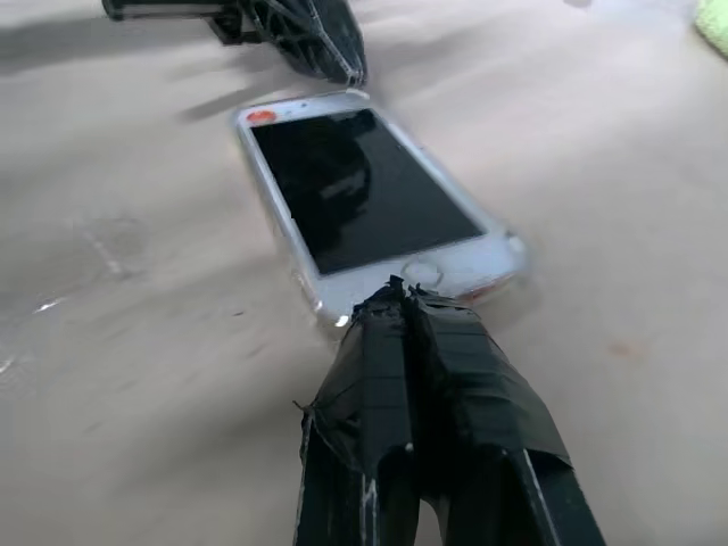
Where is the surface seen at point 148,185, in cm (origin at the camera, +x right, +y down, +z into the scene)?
(-8.1, -3.4, 17.3)

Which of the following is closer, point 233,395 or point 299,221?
point 233,395

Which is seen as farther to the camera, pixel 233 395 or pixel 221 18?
pixel 221 18

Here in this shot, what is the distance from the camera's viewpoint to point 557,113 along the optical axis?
0.640ft

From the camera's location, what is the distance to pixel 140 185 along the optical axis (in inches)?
6.82

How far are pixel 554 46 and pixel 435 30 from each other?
6.6cm

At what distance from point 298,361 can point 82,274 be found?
3.18 inches

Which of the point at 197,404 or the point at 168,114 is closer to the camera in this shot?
the point at 197,404

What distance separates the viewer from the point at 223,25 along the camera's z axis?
8.50 inches

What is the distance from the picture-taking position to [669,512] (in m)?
0.092

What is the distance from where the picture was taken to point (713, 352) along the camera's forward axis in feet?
0.382

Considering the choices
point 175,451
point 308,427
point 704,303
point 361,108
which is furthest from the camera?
point 361,108

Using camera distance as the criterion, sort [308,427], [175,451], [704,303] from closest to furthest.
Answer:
[308,427]
[175,451]
[704,303]

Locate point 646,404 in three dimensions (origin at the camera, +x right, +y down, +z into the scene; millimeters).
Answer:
(70, 32, 108)

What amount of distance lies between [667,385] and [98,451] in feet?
0.459

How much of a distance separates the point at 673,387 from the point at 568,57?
184mm

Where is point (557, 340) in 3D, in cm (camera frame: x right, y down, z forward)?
(5.4, 1.8, 12.0)

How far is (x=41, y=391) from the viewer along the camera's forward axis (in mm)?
117

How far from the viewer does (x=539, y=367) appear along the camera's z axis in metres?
0.115

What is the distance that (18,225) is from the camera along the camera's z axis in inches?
6.35

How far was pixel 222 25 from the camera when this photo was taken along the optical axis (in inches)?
8.54

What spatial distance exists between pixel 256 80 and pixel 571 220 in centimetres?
16.2

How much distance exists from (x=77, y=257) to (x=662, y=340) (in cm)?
18.0
